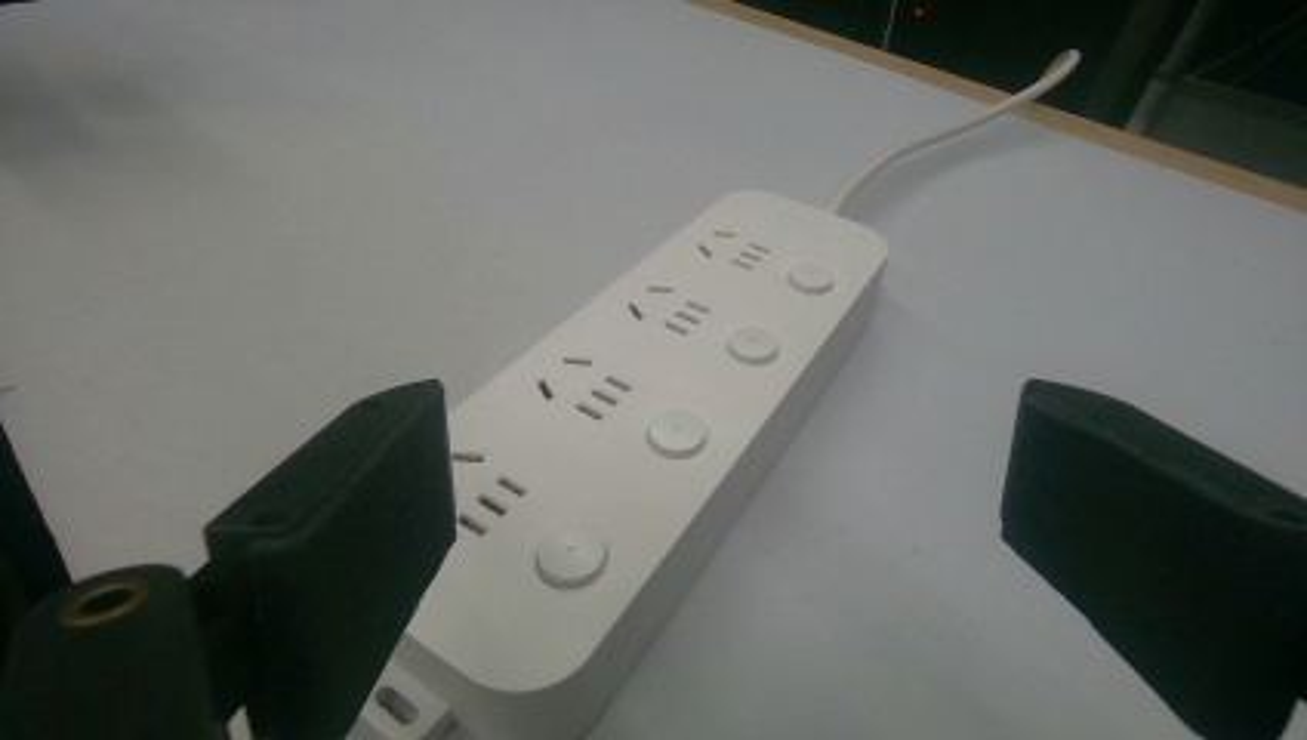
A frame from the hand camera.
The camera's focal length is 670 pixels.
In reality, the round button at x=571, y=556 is 14 millimetres wide.
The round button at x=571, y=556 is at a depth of 139 millimetres.
